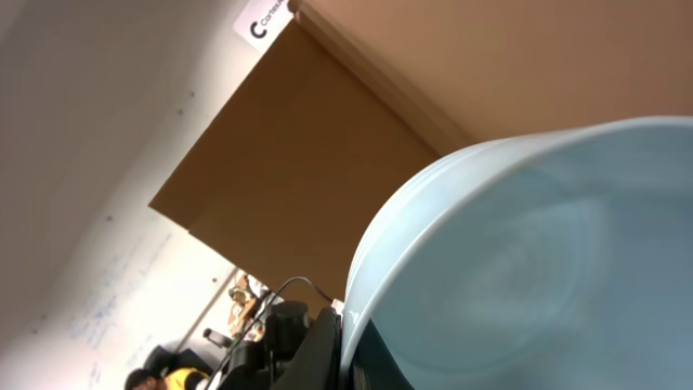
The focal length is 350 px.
Q: Tell me how far into the scene the spot at pixel (23, 144) sits, measured from the camera.
A: 2.11 m
Q: Of the spot at pixel (661, 372) and the spot at pixel (77, 39), which has the smaller depth?
A: the spot at pixel (661, 372)
Q: Need the farther of the spot at pixel (39, 99) and the spot at pixel (520, 374) from the camera.
A: the spot at pixel (39, 99)
Q: Do you think the spot at pixel (606, 358) or the spot at pixel (122, 235) is closer to the camera?
A: the spot at pixel (606, 358)
